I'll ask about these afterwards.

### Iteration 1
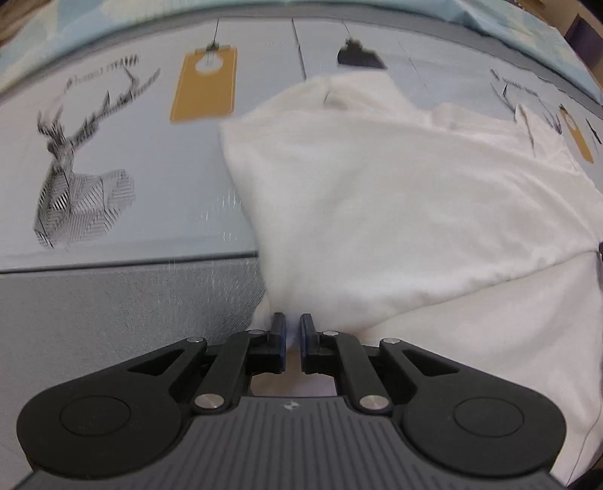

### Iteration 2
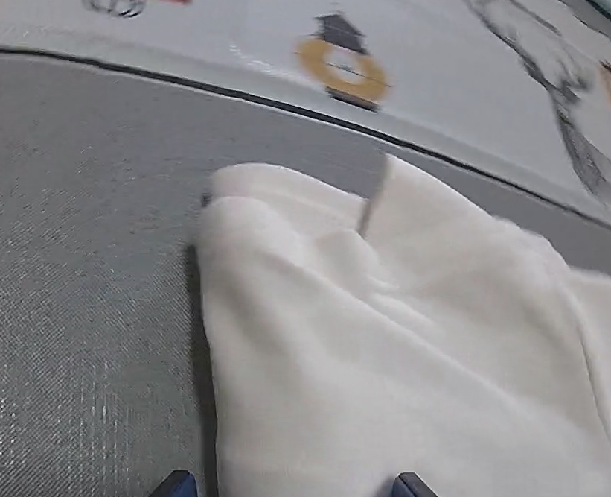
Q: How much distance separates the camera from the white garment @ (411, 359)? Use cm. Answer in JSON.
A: {"value_cm": 19.4}
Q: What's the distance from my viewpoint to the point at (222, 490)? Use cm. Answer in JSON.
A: {"value_cm": 16.1}
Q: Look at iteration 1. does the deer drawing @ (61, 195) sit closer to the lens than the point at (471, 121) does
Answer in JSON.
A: {"value": true}
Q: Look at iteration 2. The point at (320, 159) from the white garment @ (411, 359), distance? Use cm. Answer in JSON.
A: {"value_cm": 13.0}
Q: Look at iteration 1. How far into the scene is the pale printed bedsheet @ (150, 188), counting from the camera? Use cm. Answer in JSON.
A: {"value_cm": 19.6}
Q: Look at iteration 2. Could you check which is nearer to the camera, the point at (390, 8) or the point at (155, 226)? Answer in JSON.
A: {"value": "point at (155, 226)"}
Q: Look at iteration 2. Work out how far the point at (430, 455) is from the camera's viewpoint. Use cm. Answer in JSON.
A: {"value_cm": 17.9}
